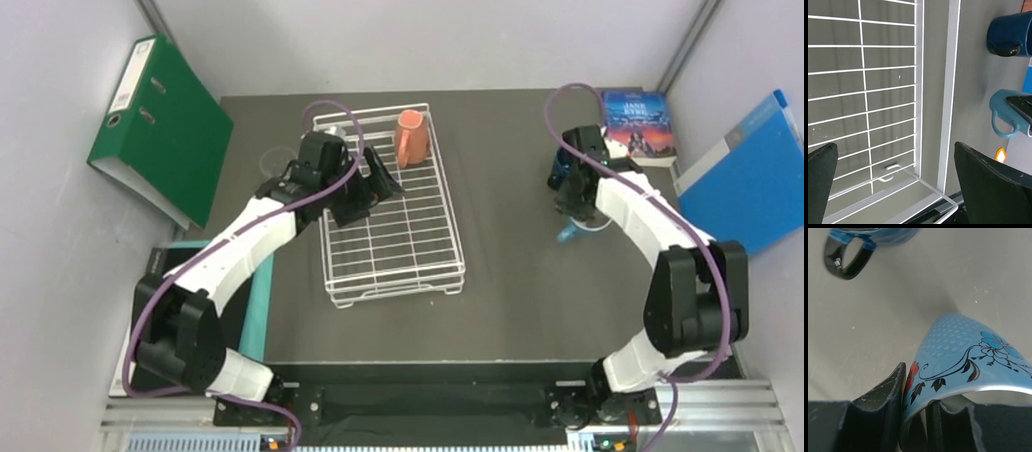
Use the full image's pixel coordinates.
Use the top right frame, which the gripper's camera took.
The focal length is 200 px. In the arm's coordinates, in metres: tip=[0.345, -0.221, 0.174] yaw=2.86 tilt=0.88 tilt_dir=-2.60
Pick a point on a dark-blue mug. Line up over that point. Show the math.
Dark-blue mug: pixel (1015, 33)
Spot straight below the gripper: (821, 111)
Gap right in the picture ≈ 0.374 m
Gap up in the picture ≈ 0.119 m
Picture right, in the arm's axes = (cos(yaw), sin(yaw)) = (cos(2.86), sin(2.86)) = (-0.961, 0.278)
Picture up, in the arm's axes = (-sin(yaw), cos(yaw)) = (-0.278, -0.961)
Move = gap right × picture right + gap up × picture up = 0.374 × (-0.961, 0.278) + 0.119 × (-0.278, -0.961) = (-0.392, -0.010) m
Target = tip + move = (0.345, -0.221) + (-0.392, -0.010) = (-0.047, -0.231) m
Length of the move = √((-0.392)² + (-0.010)²) = 0.392 m
Lined up already (within 0.02 m)? 0.392 ≥ 0.02, so no
